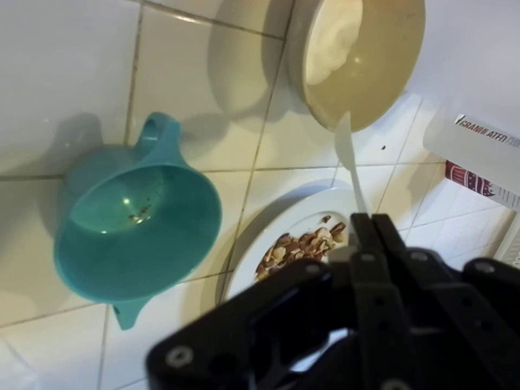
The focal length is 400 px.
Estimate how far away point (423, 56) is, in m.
0.371
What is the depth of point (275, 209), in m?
0.396
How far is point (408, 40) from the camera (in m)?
0.317
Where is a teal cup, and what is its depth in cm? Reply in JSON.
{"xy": [138, 202], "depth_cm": 28.5}
